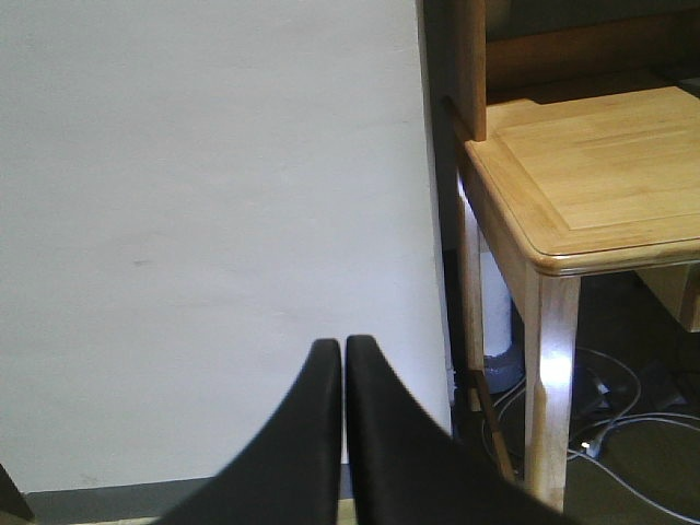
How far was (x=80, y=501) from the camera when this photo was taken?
1.125 meters

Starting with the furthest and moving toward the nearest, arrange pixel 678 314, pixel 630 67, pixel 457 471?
pixel 630 67 > pixel 678 314 > pixel 457 471

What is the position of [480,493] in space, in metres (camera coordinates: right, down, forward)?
(0.016, 0.030, 0.064)

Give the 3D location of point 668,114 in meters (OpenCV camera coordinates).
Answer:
(0.433, -0.163, 0.724)

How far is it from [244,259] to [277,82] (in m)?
0.279

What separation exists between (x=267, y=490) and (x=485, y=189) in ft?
2.122

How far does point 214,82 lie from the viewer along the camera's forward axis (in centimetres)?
70.7

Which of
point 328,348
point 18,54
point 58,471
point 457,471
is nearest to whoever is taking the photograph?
point 457,471

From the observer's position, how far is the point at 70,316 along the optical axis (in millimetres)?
898

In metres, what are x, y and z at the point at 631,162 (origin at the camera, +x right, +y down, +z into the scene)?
(0.332, -0.086, 0.625)

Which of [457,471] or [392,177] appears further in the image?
[392,177]

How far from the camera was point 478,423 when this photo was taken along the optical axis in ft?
3.935

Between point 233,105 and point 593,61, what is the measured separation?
0.604 metres

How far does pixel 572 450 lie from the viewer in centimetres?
117.0

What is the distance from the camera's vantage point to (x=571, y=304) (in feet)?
1.770

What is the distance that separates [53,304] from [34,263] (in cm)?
8.0

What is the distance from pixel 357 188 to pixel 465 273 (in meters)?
0.403

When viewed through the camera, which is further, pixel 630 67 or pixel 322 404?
pixel 630 67

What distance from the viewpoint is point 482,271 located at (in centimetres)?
112.7

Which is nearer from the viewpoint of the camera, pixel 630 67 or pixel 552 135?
pixel 552 135

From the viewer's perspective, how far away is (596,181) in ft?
1.962

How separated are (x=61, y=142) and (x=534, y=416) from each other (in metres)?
0.701

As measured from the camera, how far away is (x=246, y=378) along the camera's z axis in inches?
38.14
